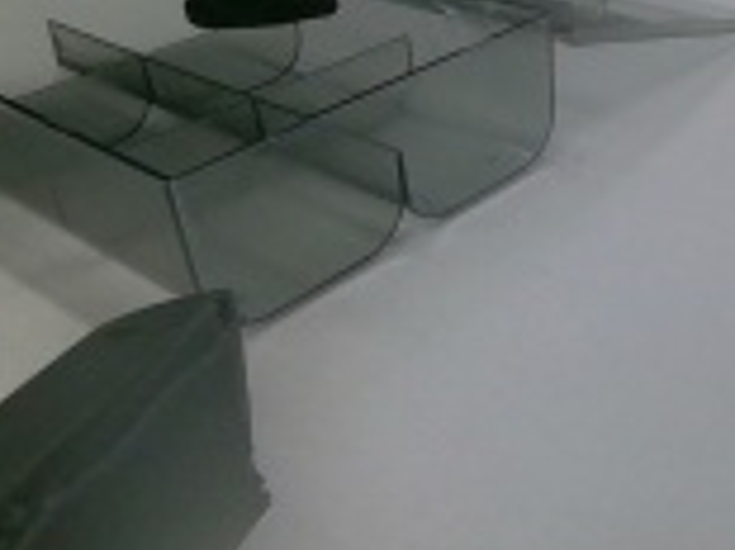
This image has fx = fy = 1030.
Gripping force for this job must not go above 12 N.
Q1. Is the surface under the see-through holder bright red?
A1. No, the surface is a pale white or light grey, not red.

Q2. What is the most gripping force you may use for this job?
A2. 12 N

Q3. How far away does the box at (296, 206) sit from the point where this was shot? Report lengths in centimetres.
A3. 24.8

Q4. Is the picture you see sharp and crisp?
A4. No, it is rather blurry and low in detail.

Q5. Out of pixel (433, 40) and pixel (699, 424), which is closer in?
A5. pixel (699, 424)

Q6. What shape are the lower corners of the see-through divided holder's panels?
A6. They are rounded, curving smoothly into the bottom.

